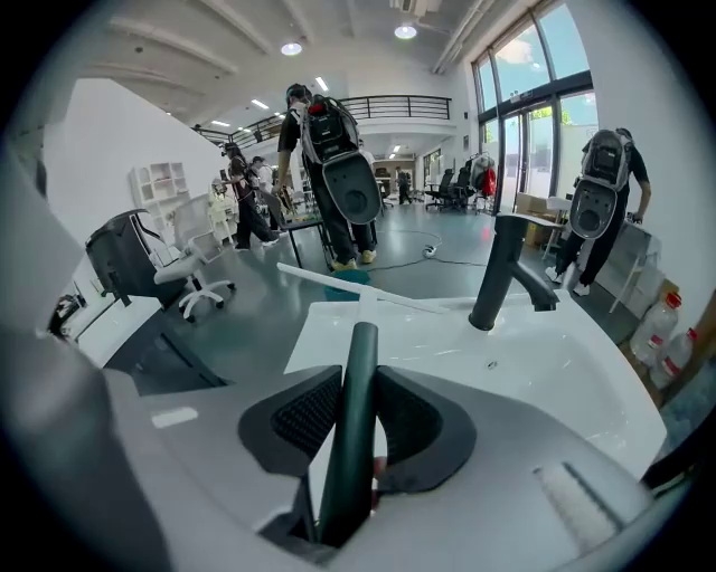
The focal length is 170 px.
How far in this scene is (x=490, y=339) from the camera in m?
0.22

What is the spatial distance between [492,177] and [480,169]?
12.97 inches

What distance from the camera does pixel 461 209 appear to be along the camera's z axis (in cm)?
386.6

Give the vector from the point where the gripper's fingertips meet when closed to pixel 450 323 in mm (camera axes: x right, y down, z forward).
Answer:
(154, 13, 149)

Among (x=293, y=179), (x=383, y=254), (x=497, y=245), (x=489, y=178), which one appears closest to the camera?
(x=497, y=245)

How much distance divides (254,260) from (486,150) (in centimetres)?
548.2

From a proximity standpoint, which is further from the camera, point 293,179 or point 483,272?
point 293,179

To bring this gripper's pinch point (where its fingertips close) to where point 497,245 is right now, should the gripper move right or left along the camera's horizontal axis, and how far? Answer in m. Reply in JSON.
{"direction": "right", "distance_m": 0.182}

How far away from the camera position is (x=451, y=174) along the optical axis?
12.011 feet

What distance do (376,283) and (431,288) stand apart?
0.41m

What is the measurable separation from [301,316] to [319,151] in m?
1.08

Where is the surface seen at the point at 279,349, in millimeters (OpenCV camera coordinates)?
(-443, 353, 821)

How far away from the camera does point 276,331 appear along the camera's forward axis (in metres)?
0.93

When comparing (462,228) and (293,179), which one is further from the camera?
(293,179)

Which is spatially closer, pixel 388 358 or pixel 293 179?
pixel 388 358

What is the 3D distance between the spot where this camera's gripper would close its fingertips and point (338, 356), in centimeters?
13.4

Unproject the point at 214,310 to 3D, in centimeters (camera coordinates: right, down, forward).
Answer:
(-119.6, 21.4, 110.5)

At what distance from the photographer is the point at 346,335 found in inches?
10.17

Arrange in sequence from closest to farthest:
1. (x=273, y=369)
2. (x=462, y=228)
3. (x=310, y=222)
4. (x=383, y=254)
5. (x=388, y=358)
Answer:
1. (x=388, y=358)
2. (x=273, y=369)
3. (x=310, y=222)
4. (x=383, y=254)
5. (x=462, y=228)

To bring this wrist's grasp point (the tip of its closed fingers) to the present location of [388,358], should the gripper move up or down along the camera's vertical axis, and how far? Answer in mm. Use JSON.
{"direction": "down", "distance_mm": 54}

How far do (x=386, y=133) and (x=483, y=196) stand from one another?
11.192 feet

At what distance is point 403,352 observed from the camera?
23.3 cm

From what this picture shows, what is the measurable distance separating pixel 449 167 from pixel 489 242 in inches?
165.51

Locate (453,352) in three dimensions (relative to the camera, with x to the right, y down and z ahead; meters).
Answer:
(0.132, 0.099, 0.214)

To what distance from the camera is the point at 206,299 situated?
4.051 feet

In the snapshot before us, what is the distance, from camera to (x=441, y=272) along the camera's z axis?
135.6 cm

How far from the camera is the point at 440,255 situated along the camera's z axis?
1627 mm
